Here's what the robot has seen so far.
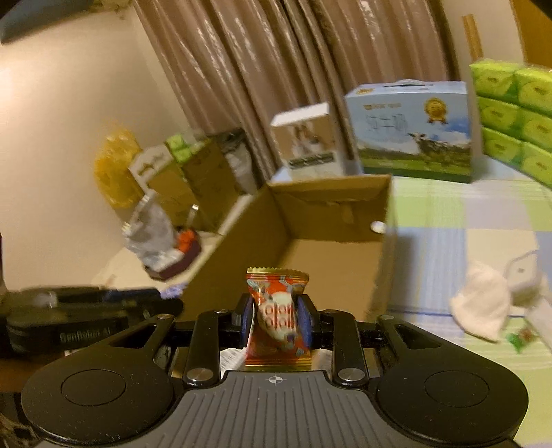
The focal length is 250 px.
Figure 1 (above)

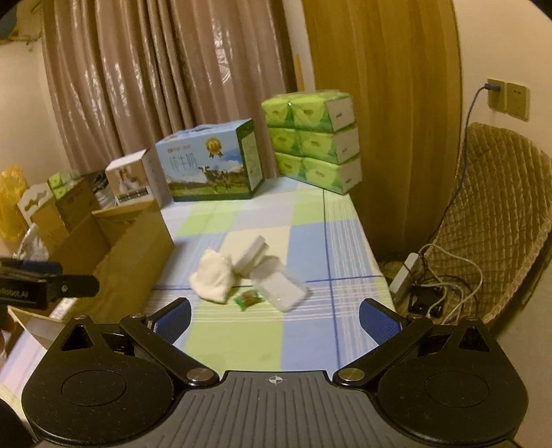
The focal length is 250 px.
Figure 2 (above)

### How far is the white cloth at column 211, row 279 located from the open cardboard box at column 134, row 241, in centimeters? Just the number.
16.1

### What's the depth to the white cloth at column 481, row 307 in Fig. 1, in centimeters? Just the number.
23.1

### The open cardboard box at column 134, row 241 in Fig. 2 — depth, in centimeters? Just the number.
42.1

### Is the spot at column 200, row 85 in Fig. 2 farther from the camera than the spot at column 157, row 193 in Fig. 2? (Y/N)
Y.

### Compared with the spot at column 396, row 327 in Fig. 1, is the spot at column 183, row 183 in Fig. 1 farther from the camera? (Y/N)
Y.

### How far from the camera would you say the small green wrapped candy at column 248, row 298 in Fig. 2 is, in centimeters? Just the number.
40.4

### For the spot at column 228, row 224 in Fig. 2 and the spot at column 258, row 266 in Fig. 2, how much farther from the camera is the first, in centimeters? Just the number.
14.6

